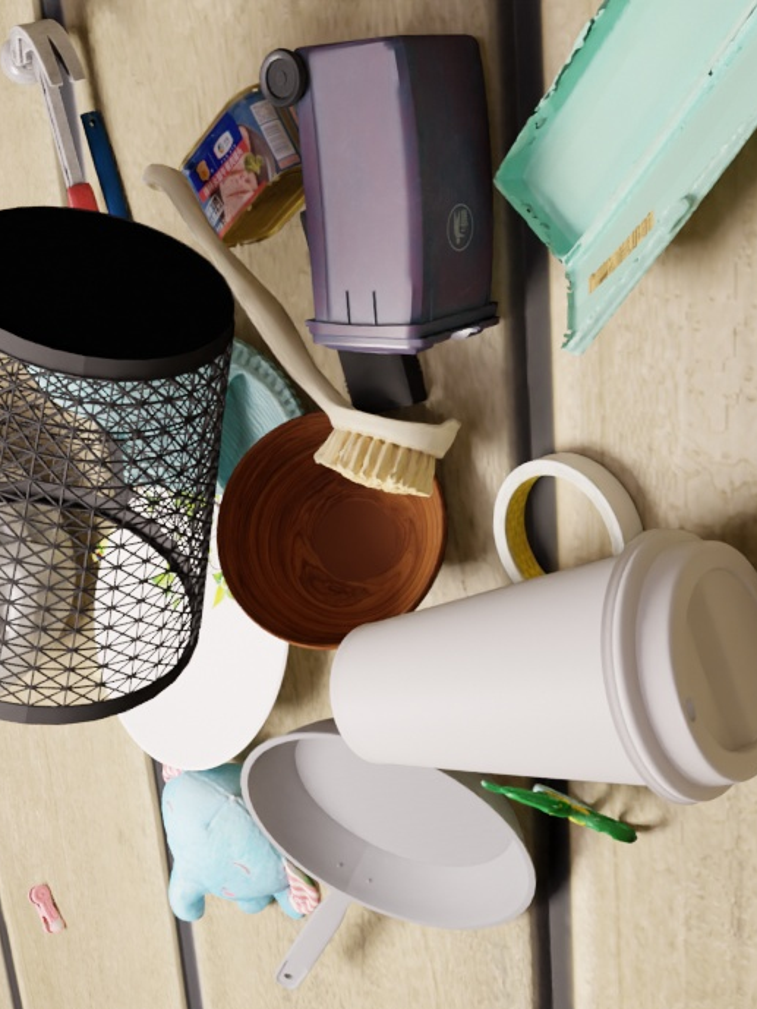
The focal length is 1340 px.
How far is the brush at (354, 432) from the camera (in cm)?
79.7
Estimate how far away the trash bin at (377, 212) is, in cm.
72.7
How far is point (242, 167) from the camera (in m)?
0.805
